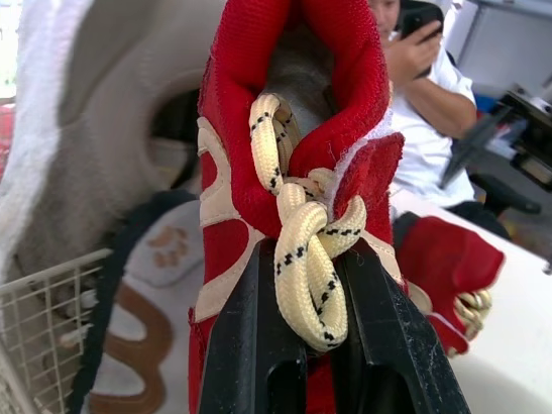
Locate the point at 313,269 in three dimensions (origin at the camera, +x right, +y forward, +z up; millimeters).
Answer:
(6, 66, -10)

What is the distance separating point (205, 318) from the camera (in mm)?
99

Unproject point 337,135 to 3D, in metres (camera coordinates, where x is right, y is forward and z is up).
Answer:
(0.012, 0.078, 0.014)

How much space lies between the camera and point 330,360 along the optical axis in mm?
69

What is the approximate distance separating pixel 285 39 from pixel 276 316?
67mm

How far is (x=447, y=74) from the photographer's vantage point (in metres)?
0.990

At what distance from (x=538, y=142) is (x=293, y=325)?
0.210 m

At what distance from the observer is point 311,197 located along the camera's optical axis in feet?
0.248

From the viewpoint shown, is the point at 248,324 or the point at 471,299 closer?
the point at 248,324

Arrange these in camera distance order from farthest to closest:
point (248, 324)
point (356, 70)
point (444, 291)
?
point (444, 291) → point (356, 70) → point (248, 324)

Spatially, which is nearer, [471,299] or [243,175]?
[243,175]

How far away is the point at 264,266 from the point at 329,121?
33 millimetres

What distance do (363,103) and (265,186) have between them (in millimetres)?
27

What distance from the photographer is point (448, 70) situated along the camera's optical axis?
0.989 m

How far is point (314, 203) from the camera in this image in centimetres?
7.0

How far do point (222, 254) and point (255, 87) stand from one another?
0.041 meters

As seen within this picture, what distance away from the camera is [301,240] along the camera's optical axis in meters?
0.065

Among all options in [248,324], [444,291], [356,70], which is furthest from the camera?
[444,291]

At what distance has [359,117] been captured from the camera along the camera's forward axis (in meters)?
0.081

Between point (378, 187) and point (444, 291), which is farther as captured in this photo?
point (444, 291)

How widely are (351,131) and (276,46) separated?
1.31 inches

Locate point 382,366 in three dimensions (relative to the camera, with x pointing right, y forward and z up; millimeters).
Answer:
(15, 57, -23)

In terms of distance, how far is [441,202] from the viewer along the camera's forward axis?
0.988m
